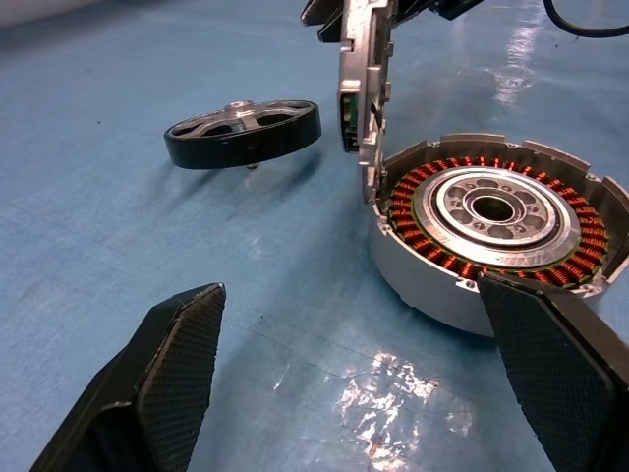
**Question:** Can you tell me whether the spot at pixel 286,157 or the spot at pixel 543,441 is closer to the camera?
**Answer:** spot at pixel 543,441

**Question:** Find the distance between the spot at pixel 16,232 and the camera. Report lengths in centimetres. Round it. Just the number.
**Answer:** 19

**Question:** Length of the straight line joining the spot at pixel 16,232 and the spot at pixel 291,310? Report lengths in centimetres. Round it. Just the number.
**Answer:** 14

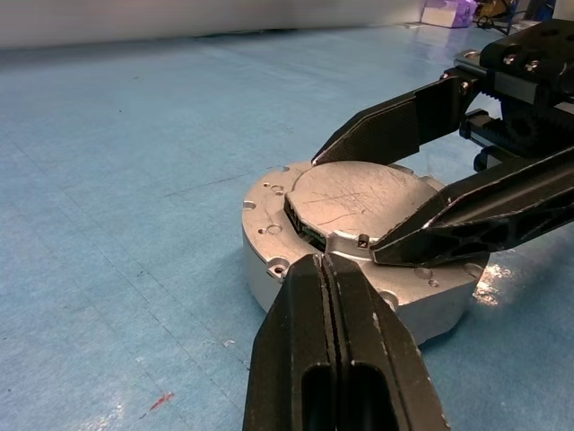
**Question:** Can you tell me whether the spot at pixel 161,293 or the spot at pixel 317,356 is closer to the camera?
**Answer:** spot at pixel 317,356

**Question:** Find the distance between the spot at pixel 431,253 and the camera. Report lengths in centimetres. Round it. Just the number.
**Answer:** 11

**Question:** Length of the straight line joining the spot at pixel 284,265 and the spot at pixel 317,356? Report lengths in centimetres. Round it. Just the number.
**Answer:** 6

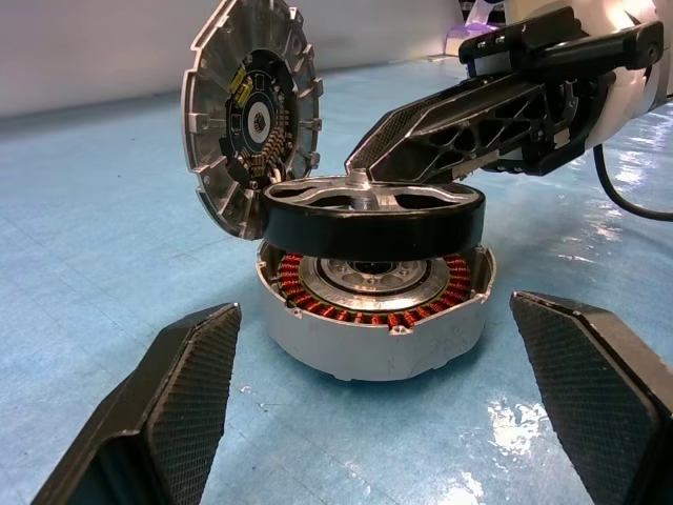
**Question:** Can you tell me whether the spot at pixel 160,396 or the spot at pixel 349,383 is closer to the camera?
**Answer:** spot at pixel 160,396

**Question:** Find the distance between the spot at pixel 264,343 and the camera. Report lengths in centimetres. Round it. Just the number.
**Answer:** 17

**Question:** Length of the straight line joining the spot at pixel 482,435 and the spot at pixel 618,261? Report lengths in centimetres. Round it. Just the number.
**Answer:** 15

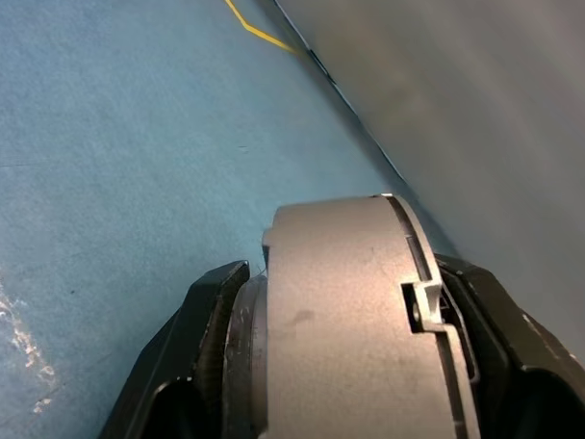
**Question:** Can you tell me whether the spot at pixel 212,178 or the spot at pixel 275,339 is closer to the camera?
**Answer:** spot at pixel 275,339

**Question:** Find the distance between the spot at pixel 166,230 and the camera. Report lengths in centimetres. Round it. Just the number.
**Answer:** 13

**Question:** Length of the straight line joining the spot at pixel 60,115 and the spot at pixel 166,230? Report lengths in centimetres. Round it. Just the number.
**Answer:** 5

